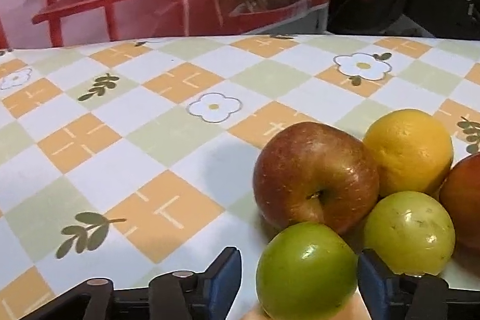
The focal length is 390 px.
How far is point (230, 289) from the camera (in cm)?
12.3
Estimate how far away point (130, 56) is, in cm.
37.2
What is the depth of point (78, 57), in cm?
37.1
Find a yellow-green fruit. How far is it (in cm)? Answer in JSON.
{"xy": [409, 229], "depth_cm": 17.7}
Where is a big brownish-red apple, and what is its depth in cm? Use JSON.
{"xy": [315, 177], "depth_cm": 18.6}
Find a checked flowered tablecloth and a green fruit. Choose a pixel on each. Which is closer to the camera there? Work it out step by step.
Checked flowered tablecloth: at (148, 136), depth ≈ 27.6 cm
Green fruit: at (307, 274), depth ≈ 14.8 cm
Compare the depths: 14.8 < 27.6
Answer: green fruit
